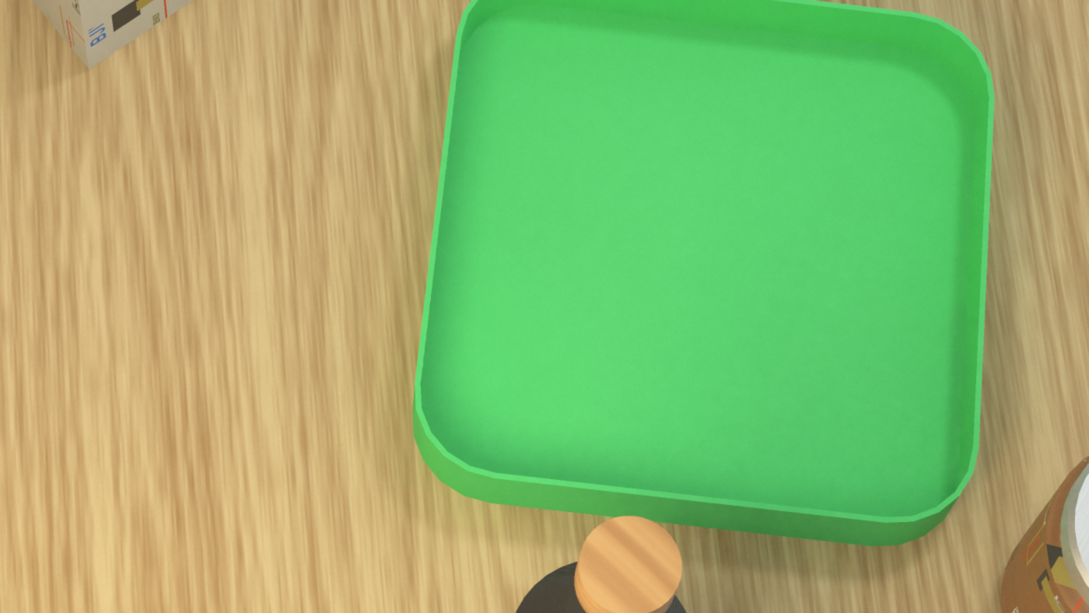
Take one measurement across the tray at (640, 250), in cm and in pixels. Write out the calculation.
Physical span ≈ 21.0 cm
Edge pixels: (434, 227), (985, 289)
Apparent span = √((985 - 434)² + (289 - 227)²) = 554 px
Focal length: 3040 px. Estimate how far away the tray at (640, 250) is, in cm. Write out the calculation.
Depth = focal length × physical span / apparent span = 3040 × 21.0 / 554 = 115.2 cm
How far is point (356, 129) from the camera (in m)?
1.180
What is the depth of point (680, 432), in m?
1.140
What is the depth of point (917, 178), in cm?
118.6
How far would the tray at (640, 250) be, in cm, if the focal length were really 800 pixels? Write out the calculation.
Depth = focal length × physical span / apparent span = 800 × 21.0 / 554 = 30.3 cm
